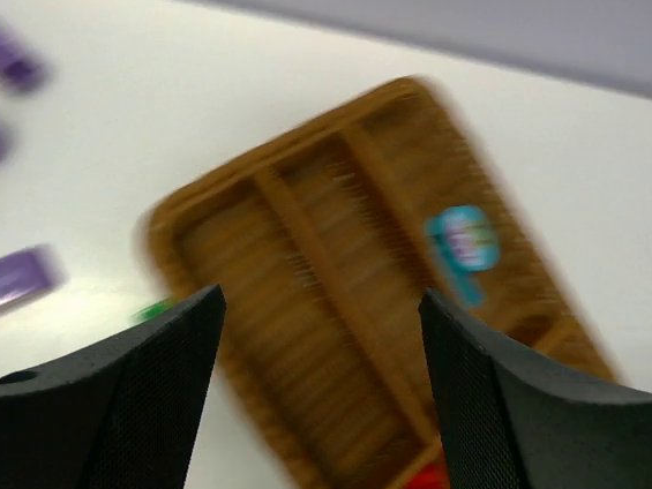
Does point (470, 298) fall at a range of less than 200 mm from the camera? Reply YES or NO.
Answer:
NO
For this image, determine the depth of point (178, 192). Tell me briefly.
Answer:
The depth is 310 mm.
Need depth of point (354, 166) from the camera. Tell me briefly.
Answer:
Roughly 382 mm.
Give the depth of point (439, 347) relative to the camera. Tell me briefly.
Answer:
Looks like 126 mm.
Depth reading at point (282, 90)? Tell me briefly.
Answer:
That's 404 mm.
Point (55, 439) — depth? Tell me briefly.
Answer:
About 65 mm.
